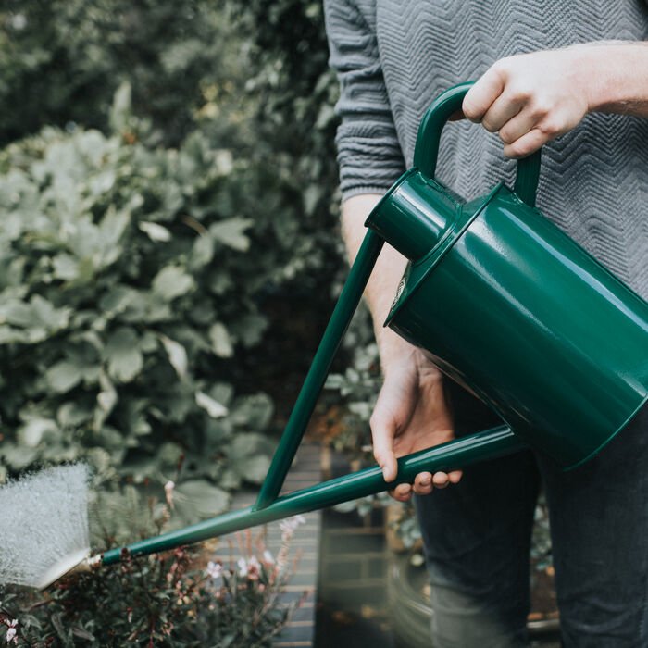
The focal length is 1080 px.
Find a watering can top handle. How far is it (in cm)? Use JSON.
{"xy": [434, 138], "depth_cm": 113.3}
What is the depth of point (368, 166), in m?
1.474
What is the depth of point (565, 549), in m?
1.378
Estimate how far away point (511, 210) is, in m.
1.093
